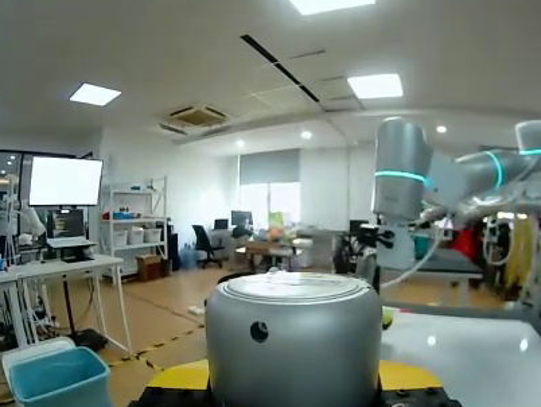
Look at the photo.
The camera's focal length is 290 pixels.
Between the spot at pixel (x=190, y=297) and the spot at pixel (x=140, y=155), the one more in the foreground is the spot at pixel (x=190, y=297).
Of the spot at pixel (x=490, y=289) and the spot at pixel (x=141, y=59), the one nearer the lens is the spot at pixel (x=141, y=59).
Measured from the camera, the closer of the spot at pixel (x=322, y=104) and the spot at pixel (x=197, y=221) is the spot at pixel (x=322, y=104).
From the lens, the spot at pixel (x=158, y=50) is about 2.36 meters away.
